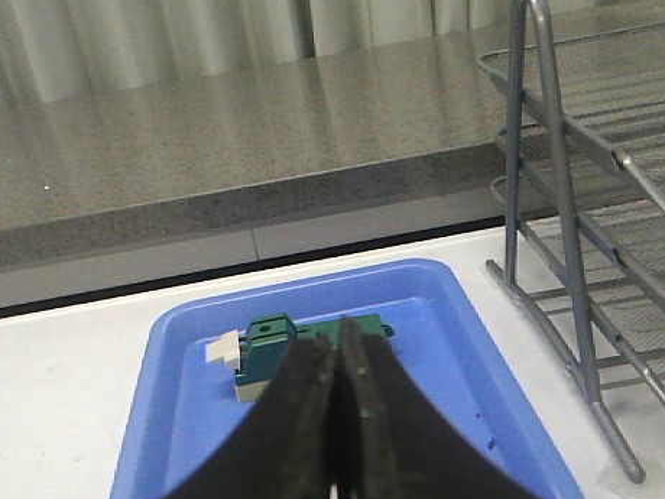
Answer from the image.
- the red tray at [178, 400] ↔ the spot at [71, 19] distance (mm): no red tray in this image
